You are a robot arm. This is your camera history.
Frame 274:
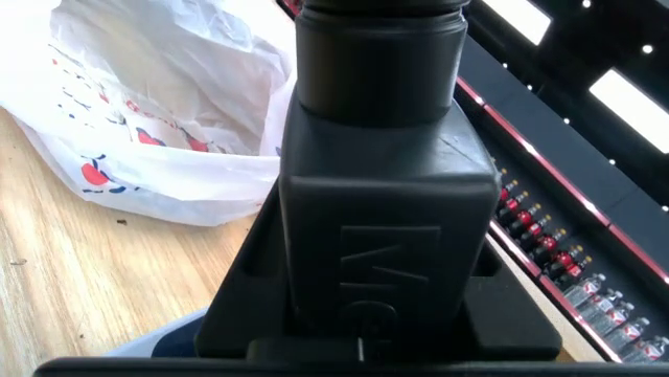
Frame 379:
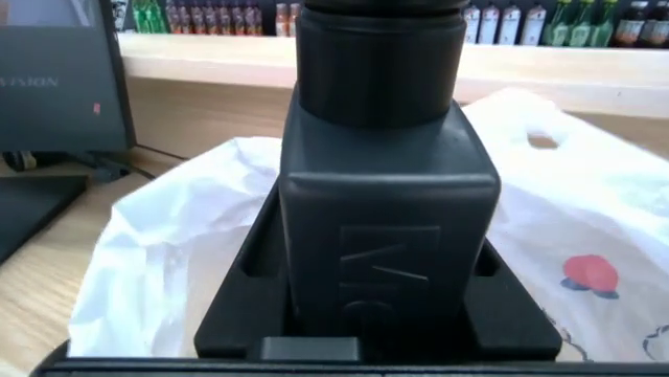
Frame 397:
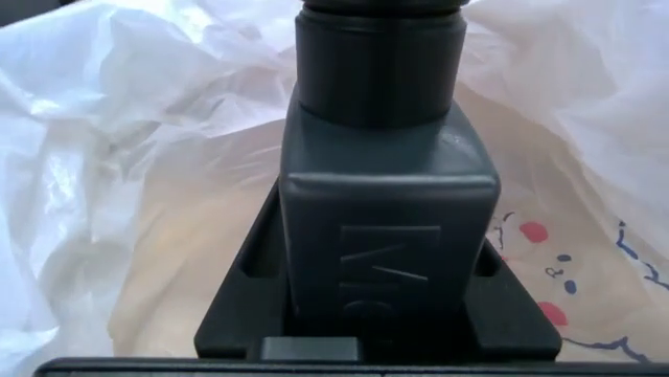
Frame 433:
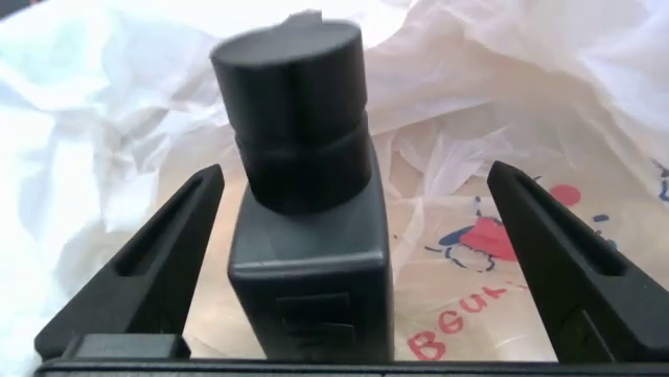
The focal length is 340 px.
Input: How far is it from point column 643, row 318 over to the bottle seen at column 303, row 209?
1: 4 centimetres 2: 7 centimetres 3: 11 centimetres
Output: 2: 7 centimetres
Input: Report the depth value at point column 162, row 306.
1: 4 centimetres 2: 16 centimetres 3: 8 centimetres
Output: 3: 8 centimetres
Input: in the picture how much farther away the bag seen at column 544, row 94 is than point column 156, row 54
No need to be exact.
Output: 5 centimetres
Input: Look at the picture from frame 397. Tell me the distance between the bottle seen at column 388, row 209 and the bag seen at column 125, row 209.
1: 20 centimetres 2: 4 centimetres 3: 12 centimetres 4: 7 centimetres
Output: 3: 12 centimetres
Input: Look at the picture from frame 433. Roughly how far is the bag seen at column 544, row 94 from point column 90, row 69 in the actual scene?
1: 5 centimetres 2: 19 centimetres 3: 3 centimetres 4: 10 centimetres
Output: 2: 19 centimetres
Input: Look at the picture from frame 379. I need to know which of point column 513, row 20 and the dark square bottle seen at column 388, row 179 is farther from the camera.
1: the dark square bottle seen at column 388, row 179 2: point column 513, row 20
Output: 2: point column 513, row 20
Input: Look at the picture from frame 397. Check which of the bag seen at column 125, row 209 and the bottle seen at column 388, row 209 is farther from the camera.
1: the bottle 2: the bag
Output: 2: the bag
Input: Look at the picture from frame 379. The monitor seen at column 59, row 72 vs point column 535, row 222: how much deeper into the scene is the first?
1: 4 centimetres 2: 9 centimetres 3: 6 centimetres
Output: 2: 9 centimetres
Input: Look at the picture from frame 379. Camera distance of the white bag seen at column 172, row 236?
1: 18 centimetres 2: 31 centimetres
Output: 1: 18 centimetres
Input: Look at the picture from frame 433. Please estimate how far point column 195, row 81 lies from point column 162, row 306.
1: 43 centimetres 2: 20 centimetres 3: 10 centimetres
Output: 3: 10 centimetres
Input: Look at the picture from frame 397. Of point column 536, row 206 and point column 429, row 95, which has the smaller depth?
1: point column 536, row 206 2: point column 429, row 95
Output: 2: point column 429, row 95
